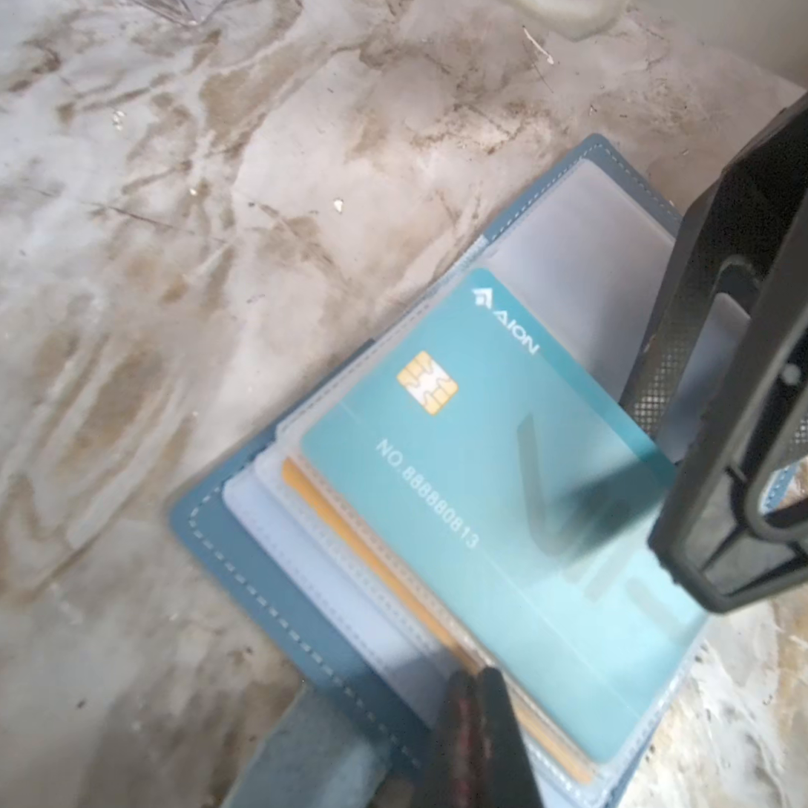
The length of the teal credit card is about 0.086 metres.
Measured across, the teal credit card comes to 0.054 metres.
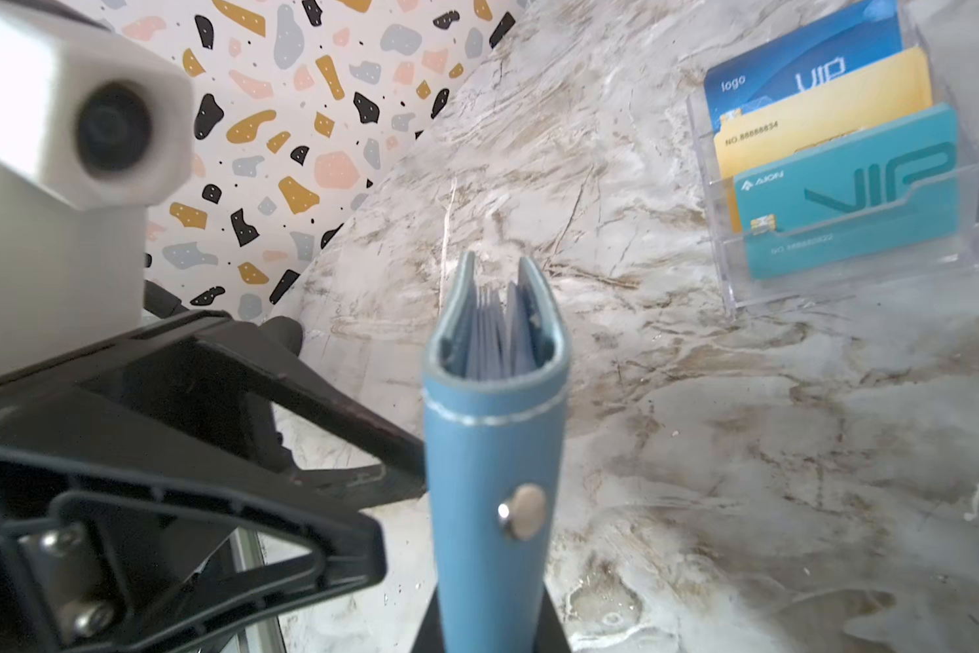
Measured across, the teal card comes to 0.056 metres.
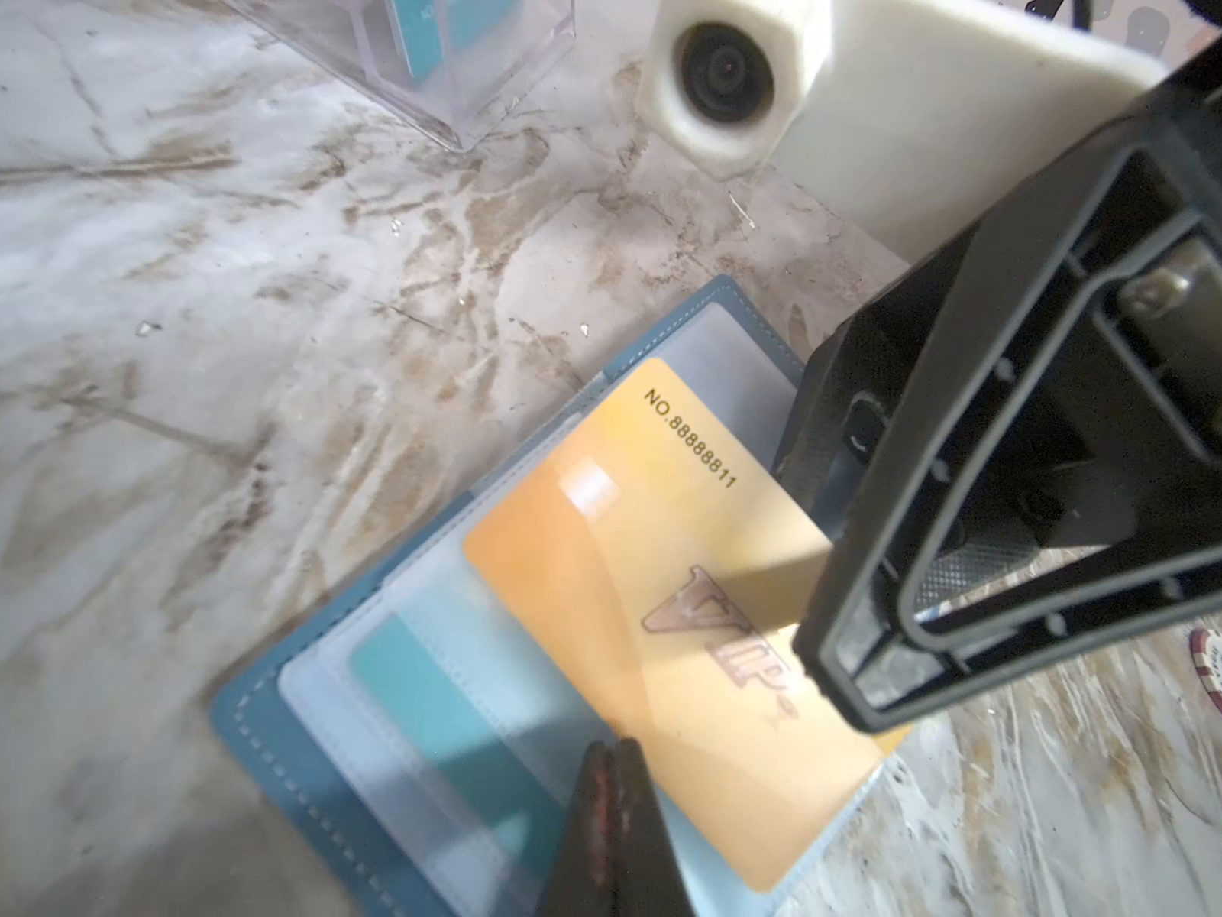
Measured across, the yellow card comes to 0.054 metres.
